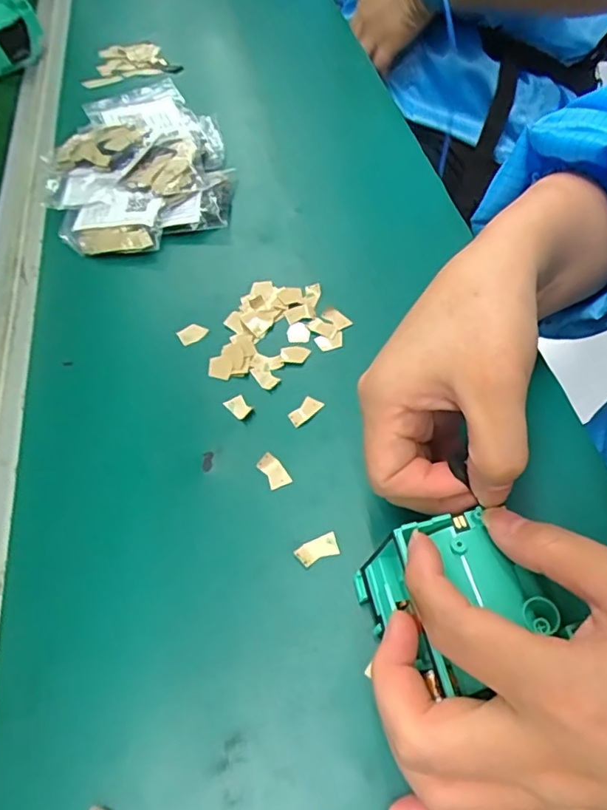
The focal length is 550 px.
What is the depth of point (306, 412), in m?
0.311
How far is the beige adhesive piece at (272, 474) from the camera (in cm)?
28.9
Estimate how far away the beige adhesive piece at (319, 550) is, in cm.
26.7
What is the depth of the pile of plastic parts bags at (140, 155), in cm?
43.2
